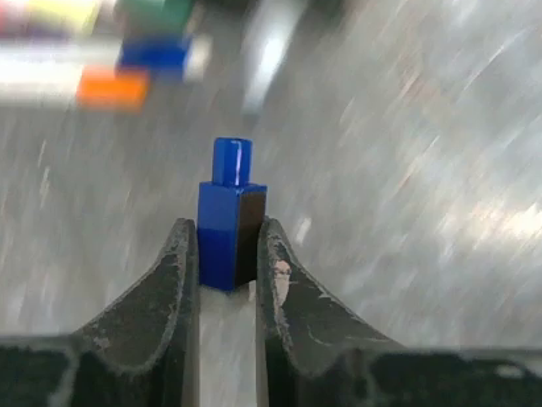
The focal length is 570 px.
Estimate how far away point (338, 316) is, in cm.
8.5
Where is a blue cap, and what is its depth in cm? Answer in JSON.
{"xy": [231, 147], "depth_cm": 12.9}
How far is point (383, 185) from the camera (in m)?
0.257
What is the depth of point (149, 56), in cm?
26.5
